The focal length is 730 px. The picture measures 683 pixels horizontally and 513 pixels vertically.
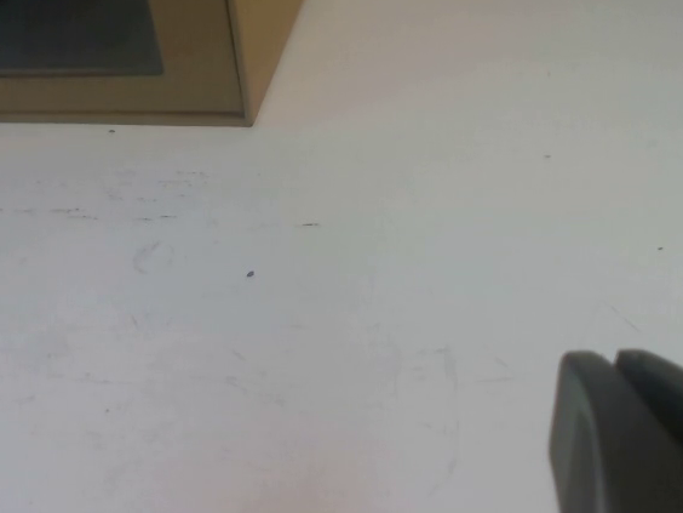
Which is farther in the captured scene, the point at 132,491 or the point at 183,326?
the point at 183,326

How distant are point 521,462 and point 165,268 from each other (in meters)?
0.191

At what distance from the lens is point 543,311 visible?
0.319 m

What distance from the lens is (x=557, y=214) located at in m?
0.370

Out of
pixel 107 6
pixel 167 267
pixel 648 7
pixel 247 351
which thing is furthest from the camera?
pixel 648 7

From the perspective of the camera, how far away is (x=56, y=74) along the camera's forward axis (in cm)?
45.6

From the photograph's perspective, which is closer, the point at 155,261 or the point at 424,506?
the point at 424,506

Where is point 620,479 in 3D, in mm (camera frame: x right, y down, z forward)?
(27, 22, 71)

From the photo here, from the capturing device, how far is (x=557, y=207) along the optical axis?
374mm

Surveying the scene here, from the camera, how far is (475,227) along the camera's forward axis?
367mm

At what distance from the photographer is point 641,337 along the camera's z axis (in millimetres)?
303

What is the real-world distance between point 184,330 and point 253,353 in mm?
36

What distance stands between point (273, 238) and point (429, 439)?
14.3 centimetres

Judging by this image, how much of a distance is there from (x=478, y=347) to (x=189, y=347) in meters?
0.123

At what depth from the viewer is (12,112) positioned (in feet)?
1.571

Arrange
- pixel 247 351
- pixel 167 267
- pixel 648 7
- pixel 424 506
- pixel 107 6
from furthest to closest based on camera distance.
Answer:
pixel 648 7 → pixel 107 6 → pixel 167 267 → pixel 247 351 → pixel 424 506

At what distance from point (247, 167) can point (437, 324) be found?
165 millimetres

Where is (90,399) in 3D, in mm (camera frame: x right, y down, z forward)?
(-102, 58, 297)

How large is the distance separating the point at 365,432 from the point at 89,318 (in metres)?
0.143

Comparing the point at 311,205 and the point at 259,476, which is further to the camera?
the point at 311,205

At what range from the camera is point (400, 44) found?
1.766ft

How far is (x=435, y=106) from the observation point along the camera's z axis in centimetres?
46.4

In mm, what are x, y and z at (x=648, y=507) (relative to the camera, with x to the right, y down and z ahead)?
(27, 22, 64)
